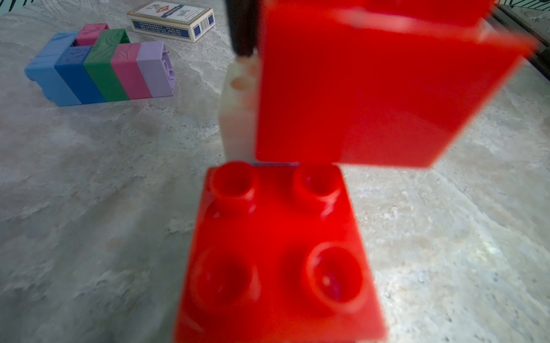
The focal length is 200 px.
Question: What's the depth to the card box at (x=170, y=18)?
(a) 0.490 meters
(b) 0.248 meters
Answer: b

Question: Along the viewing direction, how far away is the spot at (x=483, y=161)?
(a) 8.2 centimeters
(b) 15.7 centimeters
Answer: b

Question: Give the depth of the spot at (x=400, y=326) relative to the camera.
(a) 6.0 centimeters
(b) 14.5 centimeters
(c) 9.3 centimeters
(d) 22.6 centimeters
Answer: c

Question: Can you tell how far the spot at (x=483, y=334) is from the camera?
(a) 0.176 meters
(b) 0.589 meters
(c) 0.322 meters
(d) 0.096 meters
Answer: d

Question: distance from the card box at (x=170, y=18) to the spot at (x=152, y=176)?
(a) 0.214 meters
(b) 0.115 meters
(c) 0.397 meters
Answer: a

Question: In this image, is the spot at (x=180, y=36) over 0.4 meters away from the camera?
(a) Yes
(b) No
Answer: b

